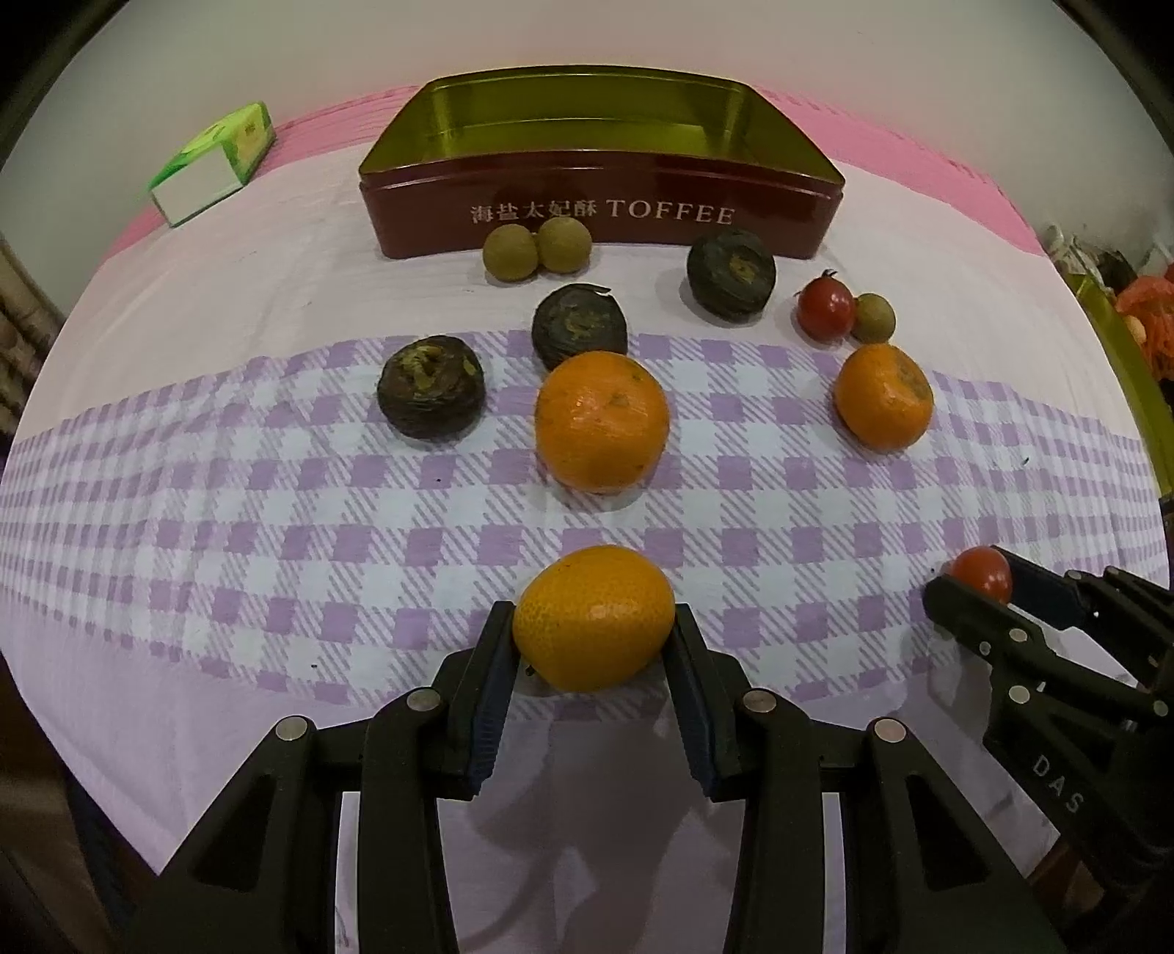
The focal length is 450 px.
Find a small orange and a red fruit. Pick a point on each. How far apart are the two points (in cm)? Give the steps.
Small orange: at (596, 614), depth ≈ 9.8 cm
Red fruit: at (825, 312), depth ≈ 16.1 cm
Offset across the image ≈ 14.3 cm
Depth offset = 16.1 - 9.8 = 6.3 cm
Total distance = sqrt(offset across the image^2 + depth offset^2) = sqrt(14.3^2 + 6.3^2) = 15.6 cm
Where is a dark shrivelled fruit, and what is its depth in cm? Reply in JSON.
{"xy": [430, 392], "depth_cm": 13.4}
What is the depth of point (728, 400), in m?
0.162
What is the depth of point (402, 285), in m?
0.179
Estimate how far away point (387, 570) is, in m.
0.133
